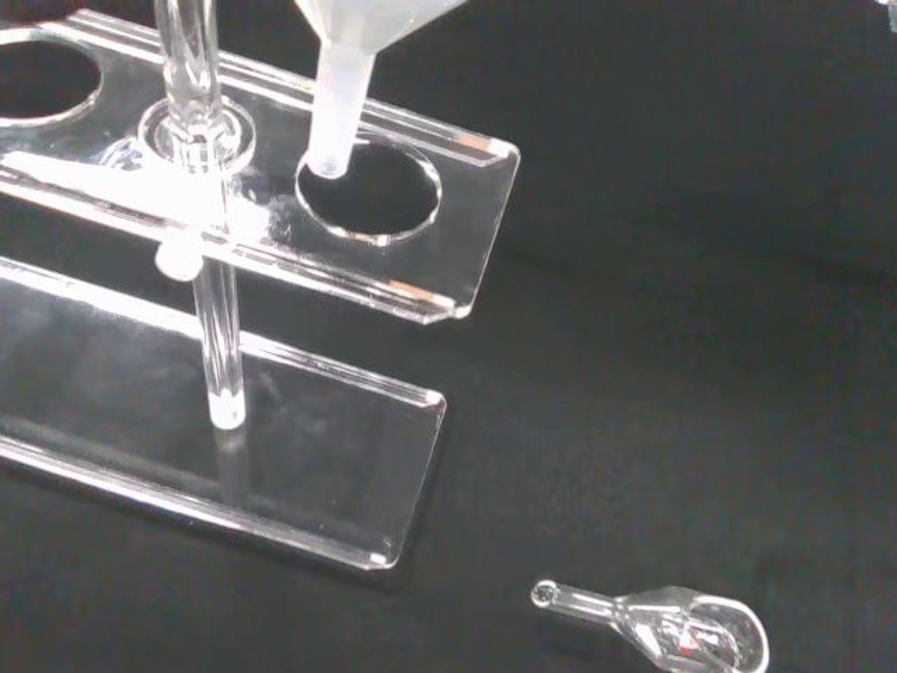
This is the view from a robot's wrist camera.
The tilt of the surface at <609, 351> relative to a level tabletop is 0°.
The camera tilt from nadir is 36°.
